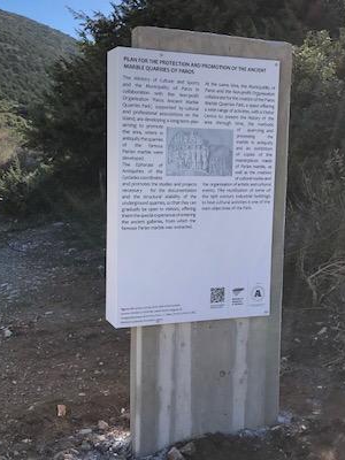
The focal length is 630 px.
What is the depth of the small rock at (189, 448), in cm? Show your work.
Endpoints: (181, 453), (195, 444)
True size ≈ 8.5 cm
Size in pixels = √((195 − 181)² + (453 − 444)²) = 17 px
Depth = focal length × true size ÷ size in pixels = 630 × 8.5 ÷ 17 = 315.0 cm
